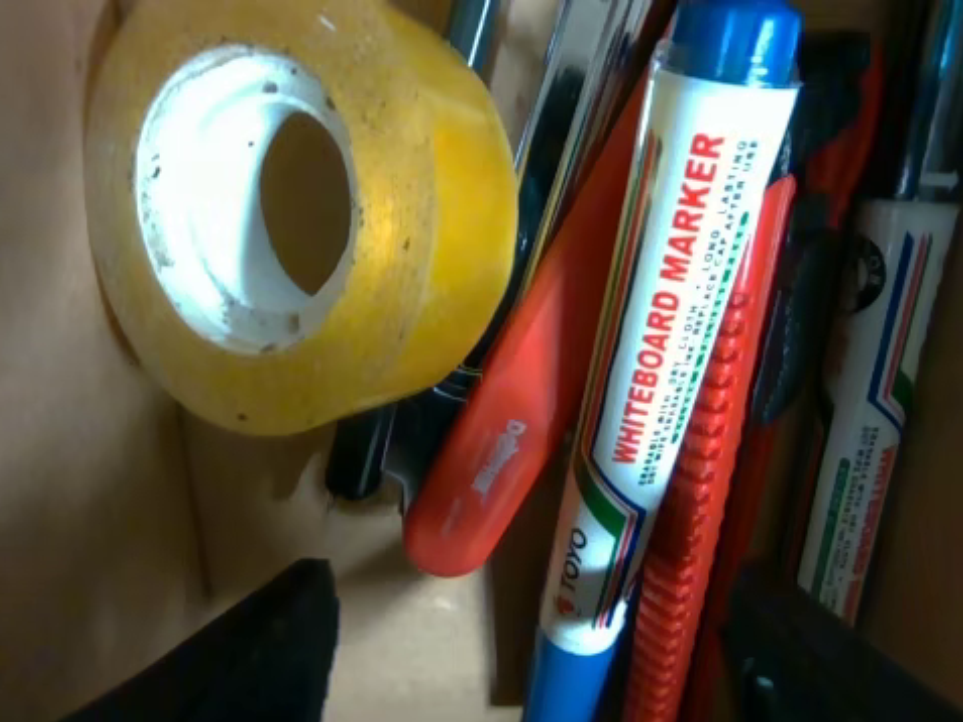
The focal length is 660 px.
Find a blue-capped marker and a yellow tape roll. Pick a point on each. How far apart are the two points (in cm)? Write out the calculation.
Blue-capped marker: at (719, 93), depth: about 7.0 cm
Yellow tape roll: at (301, 182), depth: about 9.7 cm
Difference in the image plane: about 5.4 cm
Depth difference = 9.7 - 7.0 = 2.7 cm
Total distance = sqrt(difference in the image plane^2 + depth difference^2) = sqrt(5.4^2 + 2.7^2) = 6.0 cm
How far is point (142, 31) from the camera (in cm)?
8.1
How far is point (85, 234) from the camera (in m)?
0.088
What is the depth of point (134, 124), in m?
0.082
